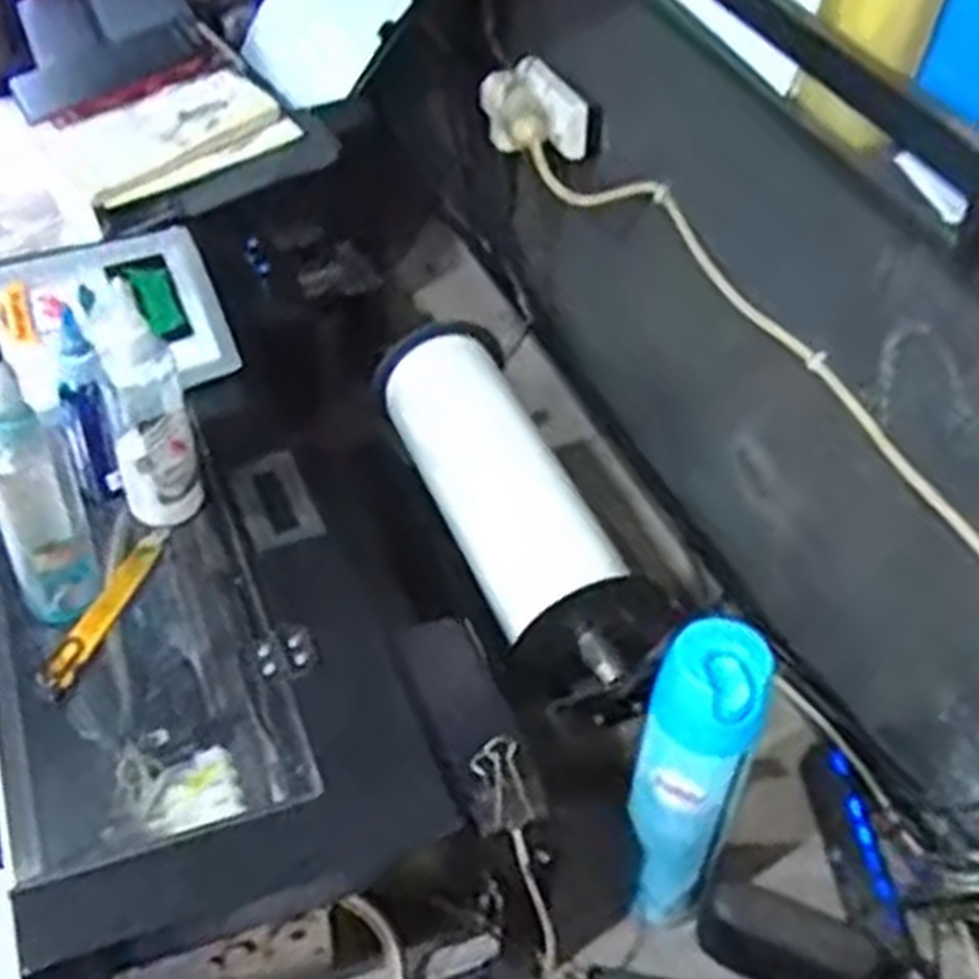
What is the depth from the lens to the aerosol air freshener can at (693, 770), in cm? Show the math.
Opposite edges: (733, 618), (655, 927)
Physical size across the line of sight ~ 20.4 cm
Apparent size = sqrt((733 - 655)**2 + (927 - 618)**2) = 319 px
Focal length ~ 1200 px
Distance = focal length * physical size / apparent size = 1200 * 20.4 / 319 = 76.7 cm
